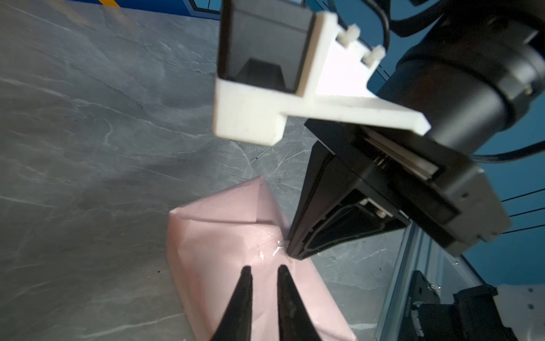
Measure how far the paper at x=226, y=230 is from the gripper's fingertips.
Answer: roughly 4.6 centimetres
